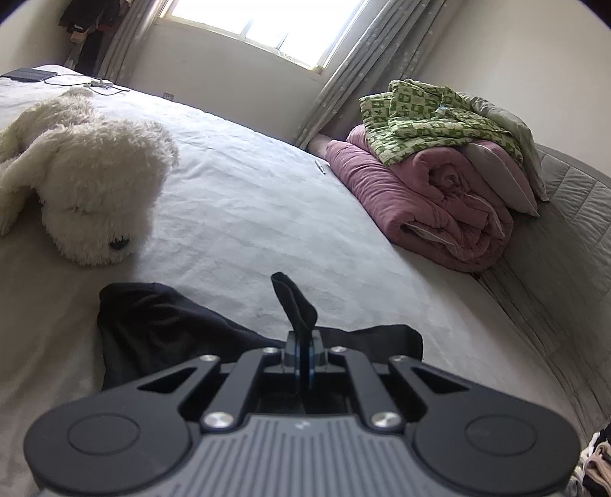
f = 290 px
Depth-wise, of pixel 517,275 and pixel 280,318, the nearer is pixel 280,318.
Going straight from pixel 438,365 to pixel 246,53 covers 220.8 cm.
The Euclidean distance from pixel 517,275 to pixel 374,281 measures 68.0 cm.
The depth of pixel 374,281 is 44.6 cm.
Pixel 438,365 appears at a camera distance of 33.8 cm.
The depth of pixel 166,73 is 155.3 cm.
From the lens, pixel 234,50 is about 158.0 cm away.
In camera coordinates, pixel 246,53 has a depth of 161.5 cm.
